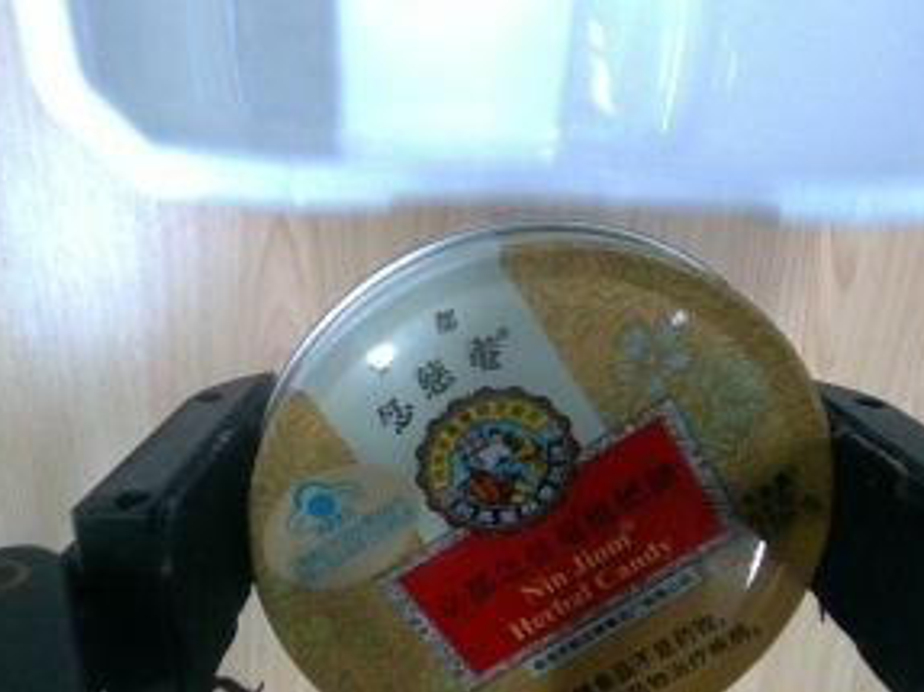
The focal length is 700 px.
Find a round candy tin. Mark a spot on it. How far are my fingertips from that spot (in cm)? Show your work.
Where the fingertips would meet: pixel (511, 426), depth ≈ 11.2 cm
Round candy tin: pixel (539, 497), depth ≈ 7.6 cm
Ahead = object depth - fingertip depth = 7.6 - 11.2 = -3.6 cm
Right of the fingertips ≈ 0.0 cm
Down from the fingertips ≈ 0.6 cm
Total distance = √(ahead² + right² + down²) = √((-3.6)² + 0.0² + 0.6²) = 3.6 cm
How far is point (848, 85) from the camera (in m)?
0.258
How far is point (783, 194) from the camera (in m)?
0.268
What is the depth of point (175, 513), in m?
0.067
